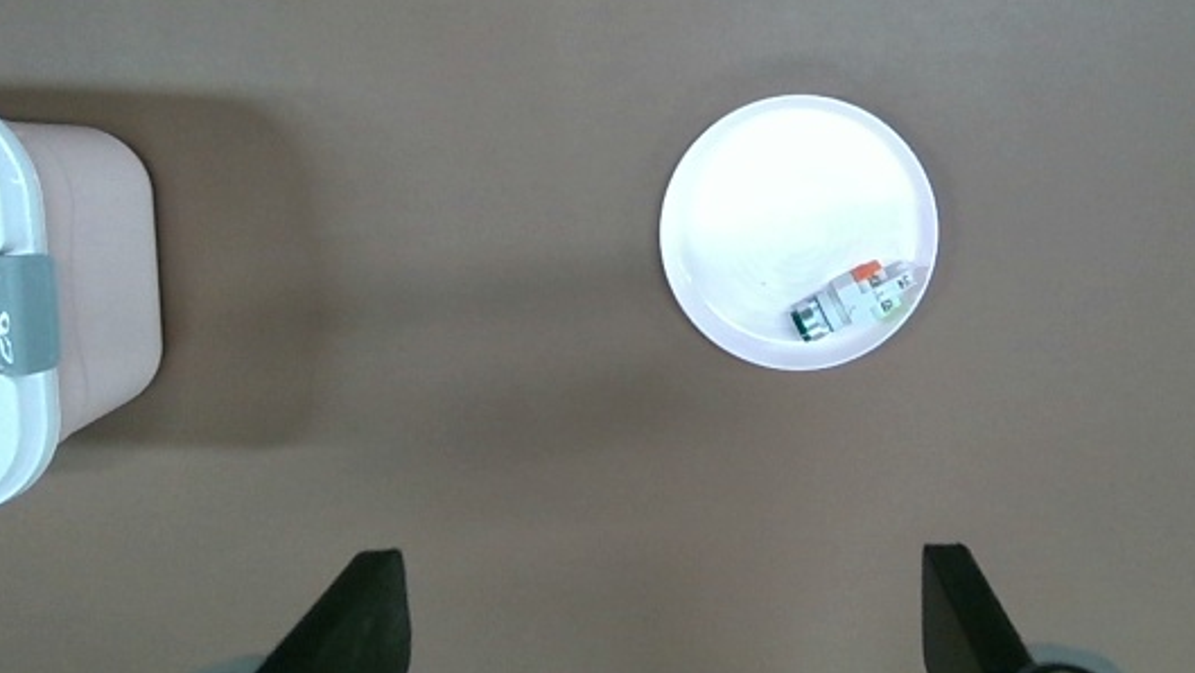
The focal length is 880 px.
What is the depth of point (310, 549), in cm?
63.7
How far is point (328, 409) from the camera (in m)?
0.623
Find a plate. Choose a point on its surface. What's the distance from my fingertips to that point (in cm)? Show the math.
Where the fingertips would meet: pixel (666, 563), depth: about 16.4 cm
Plate: pixel (800, 190), depth: about 57.2 cm
Forward = object depth - fingertip depth = 57.2 - 16.4 = 40.8 cm
Right of the fingertips: about 6.1 cm
Down from the fingertips: about -9.5 cm
Distance = sqrt(forward^2 + right^2 + down^2) = sqrt(40.8^2 + 6.1^2 + (-9.5)^2) = 42.3 cm
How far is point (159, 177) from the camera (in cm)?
60.5
